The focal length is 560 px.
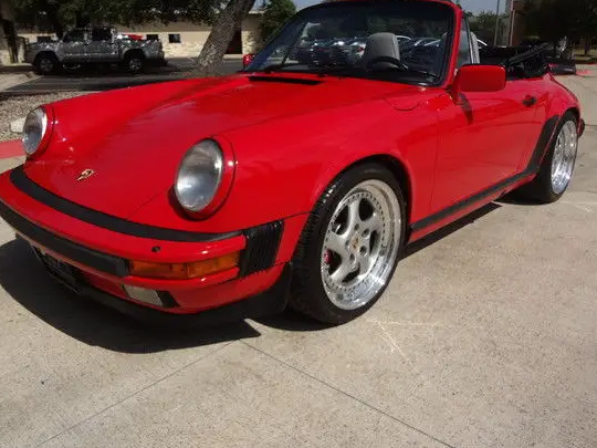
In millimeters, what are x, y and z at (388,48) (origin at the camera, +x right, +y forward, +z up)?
(487, 3072, 950)

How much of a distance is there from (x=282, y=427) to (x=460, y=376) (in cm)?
75

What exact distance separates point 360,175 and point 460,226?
1.76 metres

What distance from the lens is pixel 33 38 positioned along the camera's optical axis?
139 feet

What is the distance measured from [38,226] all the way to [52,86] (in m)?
14.4

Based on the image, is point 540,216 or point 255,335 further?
point 540,216

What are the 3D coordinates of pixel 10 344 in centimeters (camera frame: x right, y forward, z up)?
(-121, 236, -51)

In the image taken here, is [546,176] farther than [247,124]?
Yes

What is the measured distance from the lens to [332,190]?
219 cm

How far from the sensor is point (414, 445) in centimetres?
182

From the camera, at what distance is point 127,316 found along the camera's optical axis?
2561 mm

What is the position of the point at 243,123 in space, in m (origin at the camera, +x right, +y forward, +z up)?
(-0.22, 2.23, 0.40)

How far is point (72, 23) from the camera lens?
30.3m

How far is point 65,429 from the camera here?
1.88m

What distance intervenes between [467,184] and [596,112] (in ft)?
26.7

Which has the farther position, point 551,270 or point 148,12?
point 148,12

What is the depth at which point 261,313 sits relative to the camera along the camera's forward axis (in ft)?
7.29

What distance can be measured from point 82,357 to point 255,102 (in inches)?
52.6

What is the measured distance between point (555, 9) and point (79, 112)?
2902 cm

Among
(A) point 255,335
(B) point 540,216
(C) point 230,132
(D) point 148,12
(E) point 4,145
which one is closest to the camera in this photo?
(C) point 230,132

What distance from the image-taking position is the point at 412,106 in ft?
8.52

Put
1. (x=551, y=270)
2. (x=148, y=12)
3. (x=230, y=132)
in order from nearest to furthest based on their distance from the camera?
(x=230, y=132), (x=551, y=270), (x=148, y=12)

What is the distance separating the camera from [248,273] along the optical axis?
2010mm
